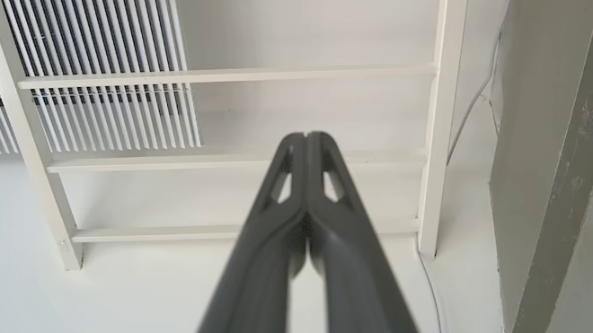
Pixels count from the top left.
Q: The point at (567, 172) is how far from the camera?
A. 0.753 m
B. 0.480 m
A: A
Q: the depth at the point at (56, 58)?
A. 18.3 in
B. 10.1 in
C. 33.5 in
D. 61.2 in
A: C
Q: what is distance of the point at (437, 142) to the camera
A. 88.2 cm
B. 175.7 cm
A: A
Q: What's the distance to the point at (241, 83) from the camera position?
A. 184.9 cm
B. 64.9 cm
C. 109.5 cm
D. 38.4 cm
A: C
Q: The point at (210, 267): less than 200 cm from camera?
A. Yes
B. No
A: A
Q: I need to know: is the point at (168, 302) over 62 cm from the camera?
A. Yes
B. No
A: A
